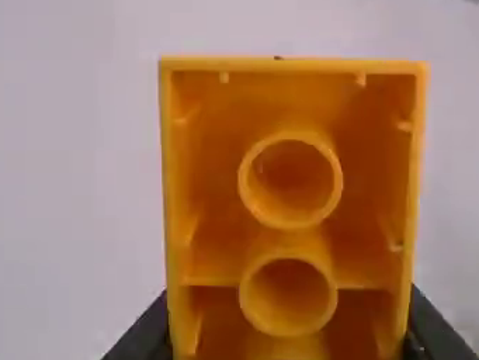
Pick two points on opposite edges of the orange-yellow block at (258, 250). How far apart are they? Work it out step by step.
True span ≈ 3.3 cm
Edges: (166, 250), (412, 250)
Span in the image = 412 - 166 = 246 px
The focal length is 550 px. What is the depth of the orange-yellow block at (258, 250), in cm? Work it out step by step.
Distance = focal length · true span / span in the image = 550 · 3.3 / 246 = 7.4 cm
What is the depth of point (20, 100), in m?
0.321
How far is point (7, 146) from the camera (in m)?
0.304
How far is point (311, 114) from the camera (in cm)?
7.6
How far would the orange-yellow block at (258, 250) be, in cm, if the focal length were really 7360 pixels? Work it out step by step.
Distance = focal length · true span / span in the image = 7360 · 3.3 / 246 = 98.7 cm
